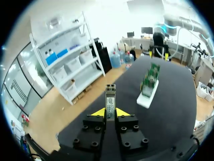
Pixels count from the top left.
Check whether the distance from the camera to the surface at [109, 82] is below 0.8m.
nope
distance from camera to the optical module at [110, 99]?
0.10m
Camera distance of the surface at [103, 29]?
1.86m
Check whether the surface at [160, 106] lies at a greater depth than the surface at [137, 25].
nope
